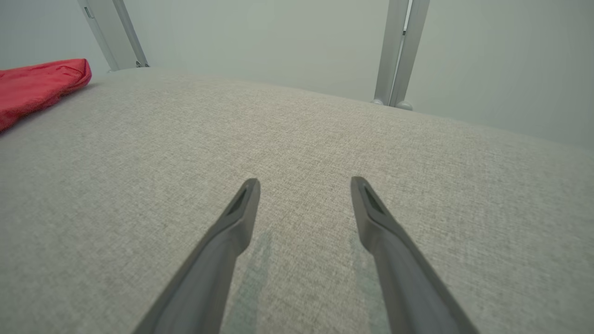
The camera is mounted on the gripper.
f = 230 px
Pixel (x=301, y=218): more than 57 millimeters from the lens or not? Yes
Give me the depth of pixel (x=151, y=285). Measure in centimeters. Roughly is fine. Depth: 11 centimeters.
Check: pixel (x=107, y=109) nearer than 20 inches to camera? Yes
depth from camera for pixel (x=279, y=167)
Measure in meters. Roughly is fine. Pixel (x=279, y=167) sits about 0.17 meters away.
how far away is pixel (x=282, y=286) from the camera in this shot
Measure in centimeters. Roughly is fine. 10 centimeters.
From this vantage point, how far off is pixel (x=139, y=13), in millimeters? Roughly 812 millimeters from the viewpoint.
